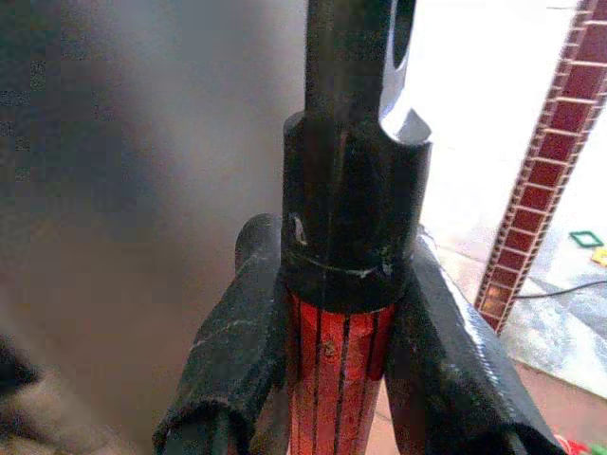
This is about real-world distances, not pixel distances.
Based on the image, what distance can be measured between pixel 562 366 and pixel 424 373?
40.01 inches

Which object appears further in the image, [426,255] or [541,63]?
[541,63]

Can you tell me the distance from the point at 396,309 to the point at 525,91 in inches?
25.21

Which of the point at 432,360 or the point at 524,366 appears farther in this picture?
the point at 524,366

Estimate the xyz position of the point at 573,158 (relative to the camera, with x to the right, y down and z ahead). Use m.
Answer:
(0.409, -0.102, 0.590)

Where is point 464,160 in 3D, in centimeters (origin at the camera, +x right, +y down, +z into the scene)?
(28.5, -11.7, 69.9)

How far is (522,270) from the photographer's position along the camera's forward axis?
73.8cm

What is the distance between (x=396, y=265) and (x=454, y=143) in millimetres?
694

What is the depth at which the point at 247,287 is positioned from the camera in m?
0.067

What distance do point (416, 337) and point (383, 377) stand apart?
25 mm

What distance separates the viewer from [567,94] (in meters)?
0.550

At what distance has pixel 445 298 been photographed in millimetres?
62

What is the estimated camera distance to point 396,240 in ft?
0.197

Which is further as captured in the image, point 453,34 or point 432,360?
point 453,34

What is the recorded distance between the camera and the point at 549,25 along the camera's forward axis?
0.524 meters

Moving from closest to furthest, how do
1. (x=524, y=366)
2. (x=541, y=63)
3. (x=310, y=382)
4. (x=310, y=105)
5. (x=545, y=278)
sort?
(x=310, y=105) < (x=310, y=382) < (x=541, y=63) < (x=524, y=366) < (x=545, y=278)

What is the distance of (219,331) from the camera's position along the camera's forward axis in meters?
0.061

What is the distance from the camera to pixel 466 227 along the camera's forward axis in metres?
0.770

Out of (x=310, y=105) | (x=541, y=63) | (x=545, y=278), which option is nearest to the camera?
(x=310, y=105)

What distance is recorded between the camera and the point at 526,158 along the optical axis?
630mm

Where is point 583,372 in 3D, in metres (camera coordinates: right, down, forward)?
(0.610, 0.324, 0.846)

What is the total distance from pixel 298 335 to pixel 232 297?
0.63 inches
